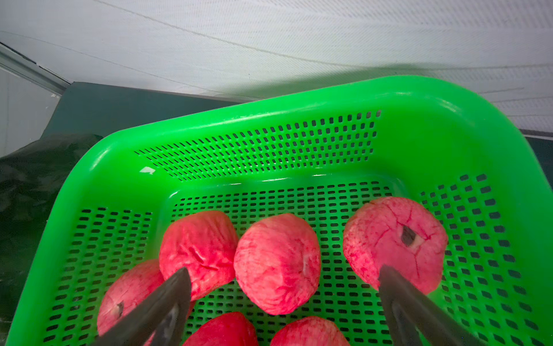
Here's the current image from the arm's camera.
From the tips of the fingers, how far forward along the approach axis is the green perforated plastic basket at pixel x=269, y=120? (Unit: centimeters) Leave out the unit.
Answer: 10.0
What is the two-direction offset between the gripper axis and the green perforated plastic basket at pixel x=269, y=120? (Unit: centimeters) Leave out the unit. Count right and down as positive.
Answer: [-0.7, -5.2]
